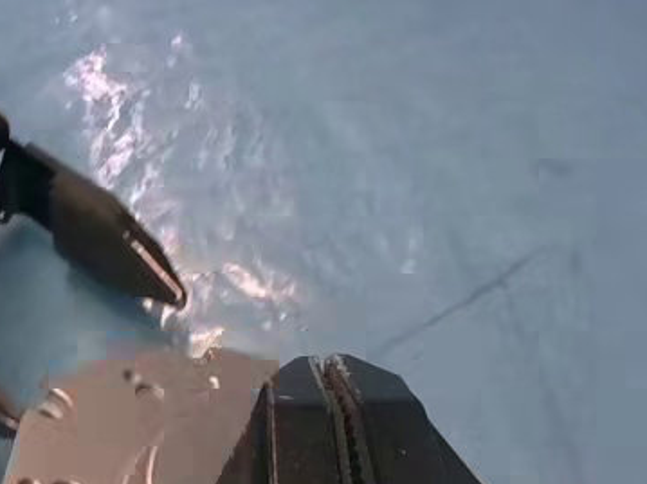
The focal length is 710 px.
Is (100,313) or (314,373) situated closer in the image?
(314,373)

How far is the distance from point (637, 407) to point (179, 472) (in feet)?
0.48

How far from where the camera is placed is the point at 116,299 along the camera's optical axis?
0.732 feet

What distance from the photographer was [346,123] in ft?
0.94

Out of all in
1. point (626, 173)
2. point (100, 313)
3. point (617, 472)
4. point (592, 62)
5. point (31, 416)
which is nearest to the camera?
point (31, 416)

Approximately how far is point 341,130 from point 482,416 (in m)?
0.13

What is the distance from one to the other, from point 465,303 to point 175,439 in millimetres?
136

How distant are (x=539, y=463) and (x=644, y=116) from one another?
15.4 cm

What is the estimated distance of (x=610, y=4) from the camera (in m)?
0.34

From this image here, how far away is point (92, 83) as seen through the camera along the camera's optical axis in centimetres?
30.4

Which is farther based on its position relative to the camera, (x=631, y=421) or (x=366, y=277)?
(x=366, y=277)

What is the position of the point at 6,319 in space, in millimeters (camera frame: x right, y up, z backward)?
(-102, -25, -218)

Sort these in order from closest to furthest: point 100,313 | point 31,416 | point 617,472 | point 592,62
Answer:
point 31,416, point 617,472, point 100,313, point 592,62

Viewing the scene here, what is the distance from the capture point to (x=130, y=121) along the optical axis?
287 mm

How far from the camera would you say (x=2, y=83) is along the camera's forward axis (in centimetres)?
30.7

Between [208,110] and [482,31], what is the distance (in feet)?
0.41

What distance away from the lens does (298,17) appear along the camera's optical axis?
338 mm

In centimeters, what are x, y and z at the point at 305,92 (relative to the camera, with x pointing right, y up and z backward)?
(-0.8, 6.0, -29.9)

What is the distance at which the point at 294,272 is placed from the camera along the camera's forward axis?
235 mm

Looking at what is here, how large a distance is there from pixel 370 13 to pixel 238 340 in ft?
0.61

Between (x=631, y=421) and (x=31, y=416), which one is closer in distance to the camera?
(x=31, y=416)

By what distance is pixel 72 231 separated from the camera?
8.14 inches

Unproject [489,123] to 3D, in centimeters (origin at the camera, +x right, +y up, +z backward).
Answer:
(6.2, 4.4, -28.5)
